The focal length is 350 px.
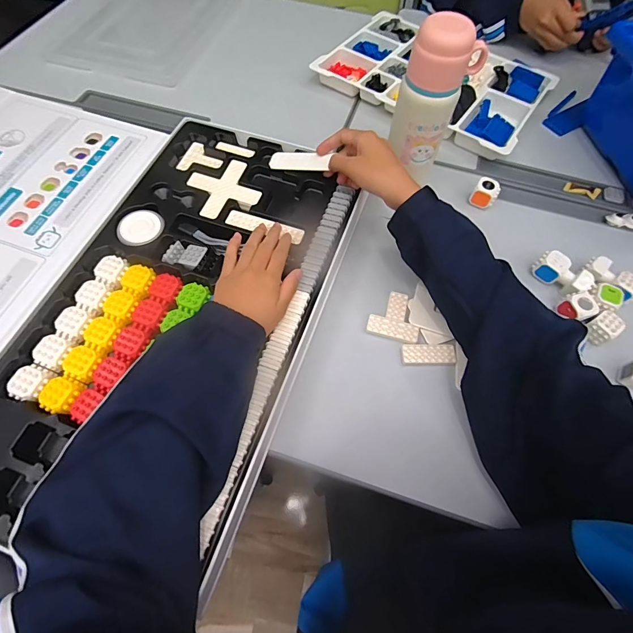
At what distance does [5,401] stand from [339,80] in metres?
0.69

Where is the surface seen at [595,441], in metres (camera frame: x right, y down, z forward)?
(0.205, 0.092, 0.259)

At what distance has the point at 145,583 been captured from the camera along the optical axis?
0.25m

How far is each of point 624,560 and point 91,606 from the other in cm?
33.7

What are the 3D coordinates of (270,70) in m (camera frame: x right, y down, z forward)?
(-0.090, -0.486, 0.697)

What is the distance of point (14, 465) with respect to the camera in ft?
1.07

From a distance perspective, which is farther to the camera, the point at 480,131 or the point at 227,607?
the point at 227,607

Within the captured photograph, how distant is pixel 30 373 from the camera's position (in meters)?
0.37

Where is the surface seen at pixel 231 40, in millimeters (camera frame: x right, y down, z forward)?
(-178, -580, 741)

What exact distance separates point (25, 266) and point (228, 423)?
1.264 feet

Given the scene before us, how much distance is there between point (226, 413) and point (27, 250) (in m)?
0.40

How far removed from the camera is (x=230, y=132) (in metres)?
0.53

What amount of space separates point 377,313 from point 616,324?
0.28 meters

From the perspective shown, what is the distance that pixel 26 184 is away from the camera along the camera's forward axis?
0.53 m

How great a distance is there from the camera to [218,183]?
0.49m

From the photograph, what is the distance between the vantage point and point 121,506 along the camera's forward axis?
263mm

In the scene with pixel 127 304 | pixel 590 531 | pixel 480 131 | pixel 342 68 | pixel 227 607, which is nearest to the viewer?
pixel 590 531

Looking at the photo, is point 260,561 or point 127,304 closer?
point 127,304

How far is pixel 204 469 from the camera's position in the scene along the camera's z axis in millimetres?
301

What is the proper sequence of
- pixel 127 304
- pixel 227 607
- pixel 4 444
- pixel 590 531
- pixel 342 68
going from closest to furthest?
pixel 590 531
pixel 4 444
pixel 127 304
pixel 342 68
pixel 227 607

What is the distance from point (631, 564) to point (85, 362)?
0.48 m

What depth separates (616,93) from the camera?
58.6 centimetres

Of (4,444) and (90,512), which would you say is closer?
(90,512)
